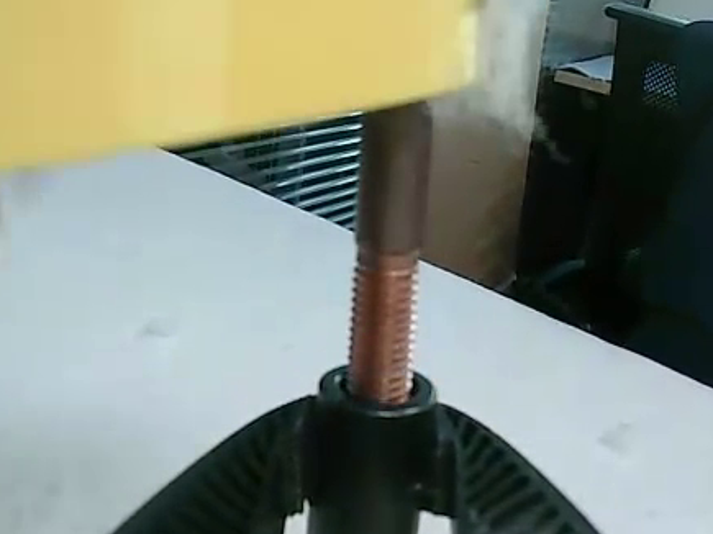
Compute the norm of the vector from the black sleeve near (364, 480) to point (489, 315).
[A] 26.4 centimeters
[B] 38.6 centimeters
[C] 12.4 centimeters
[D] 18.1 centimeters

B

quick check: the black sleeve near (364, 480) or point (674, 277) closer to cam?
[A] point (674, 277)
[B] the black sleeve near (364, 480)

B

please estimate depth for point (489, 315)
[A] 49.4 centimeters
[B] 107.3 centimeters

A

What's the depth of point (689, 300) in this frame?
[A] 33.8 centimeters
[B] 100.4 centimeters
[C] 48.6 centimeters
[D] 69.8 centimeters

C

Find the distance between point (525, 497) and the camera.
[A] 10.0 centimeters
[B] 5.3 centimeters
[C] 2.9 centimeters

A

